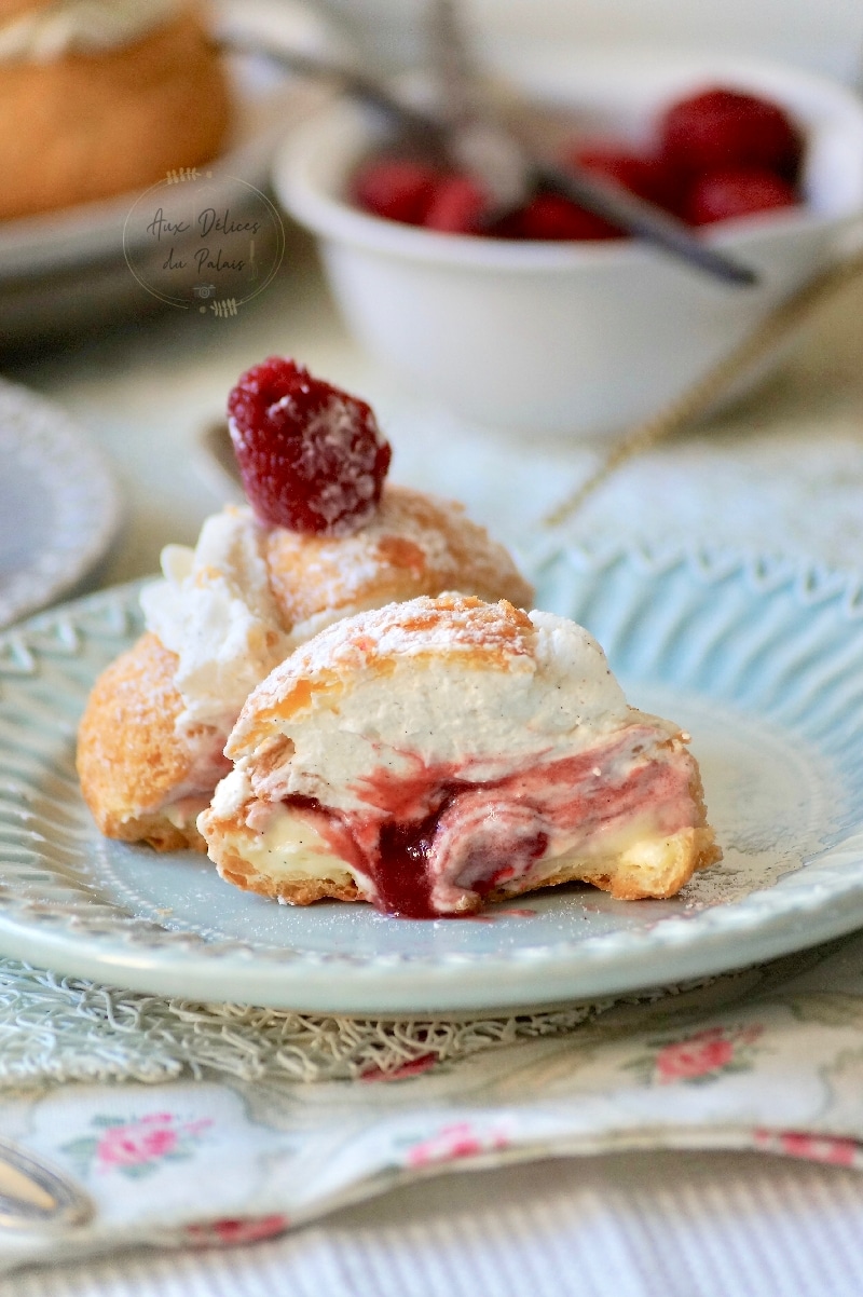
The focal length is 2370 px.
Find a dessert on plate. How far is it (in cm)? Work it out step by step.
Pixel: (451, 769)
Opposite edges: (225, 750), (696, 773)
Apparent size = √((696 - 225)² + (773 - 750)²) = 472 px
Physical size ≈ 6.6 cm
Depth = focal length · physical size / apparent size = 2370 · 6.6 / 472 = 33.1 cm
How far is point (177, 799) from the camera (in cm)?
35.7
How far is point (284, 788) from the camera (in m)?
0.334
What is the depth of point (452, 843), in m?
0.330
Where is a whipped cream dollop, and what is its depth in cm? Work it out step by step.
Pixel: (424, 712)
Opposite edges: (230, 747), (614, 681)
Apparent size = √((614 - 230)² + (747 - 681)²) = 390 px
Physical size ≈ 5.4 cm
Depth = focal length · physical size / apparent size = 2370 · 5.4 / 390 = 32.8 cm
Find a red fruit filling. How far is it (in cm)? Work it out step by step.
Pixel: (500, 823)
Opposite edges: (336, 855), (689, 781)
Apparent size = √((689 - 336)² + (855 - 781)²) = 361 px
Physical size ≈ 5.1 cm
Depth = focal length · physical size / apparent size = 2370 · 5.1 / 361 = 33.5 cm
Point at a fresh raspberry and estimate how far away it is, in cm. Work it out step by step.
Pixel: (306, 450)
Opposite edges: (248, 370), (360, 526)
Apparent size = √((360 - 248)² + (526 - 370)²) = 192 px
Physical size ≈ 2.9 cm
Depth = focal length · physical size / apparent size = 2370 · 2.9 / 192 = 35.8 cm
